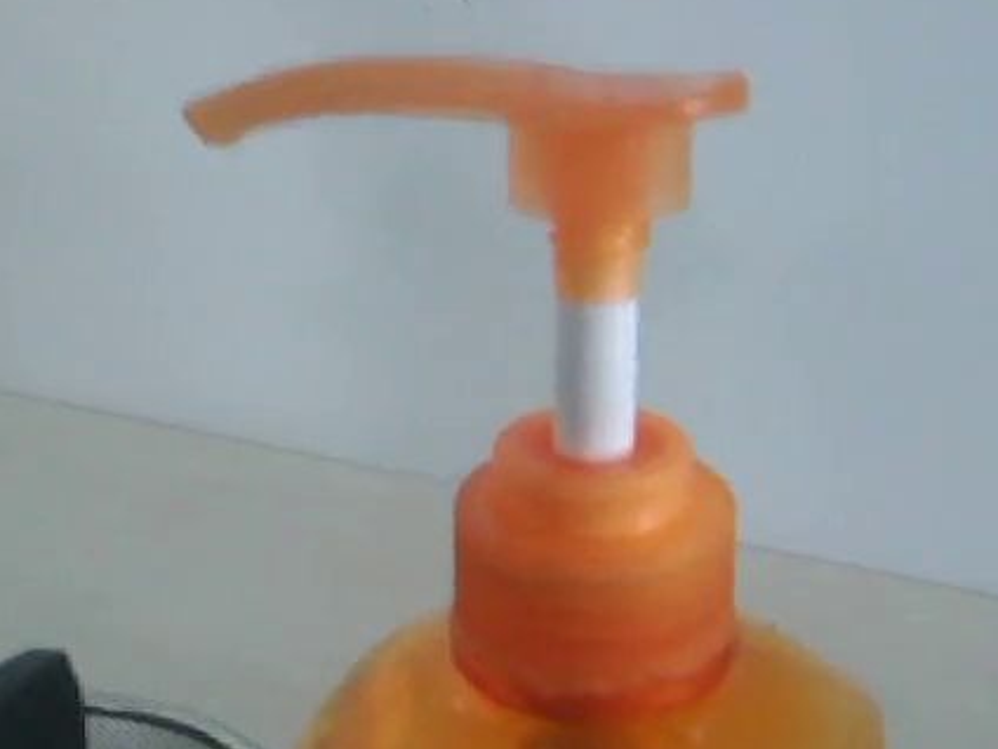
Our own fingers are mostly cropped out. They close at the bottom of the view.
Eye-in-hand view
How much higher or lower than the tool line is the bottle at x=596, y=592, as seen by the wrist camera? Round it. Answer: Up by 1 centimetre.
